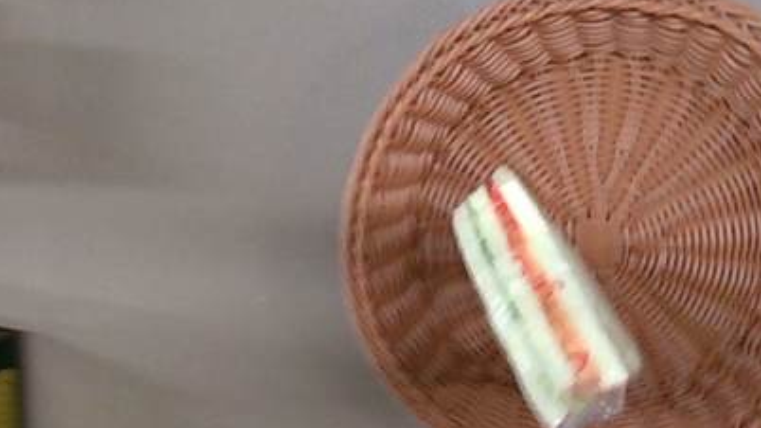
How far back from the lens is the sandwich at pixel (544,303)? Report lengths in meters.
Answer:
0.373 meters
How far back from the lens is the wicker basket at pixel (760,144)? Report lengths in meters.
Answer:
0.424 meters
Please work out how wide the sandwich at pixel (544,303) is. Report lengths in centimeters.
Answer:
5.6 centimeters
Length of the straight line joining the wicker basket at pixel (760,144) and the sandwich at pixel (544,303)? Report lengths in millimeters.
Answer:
167 millimeters
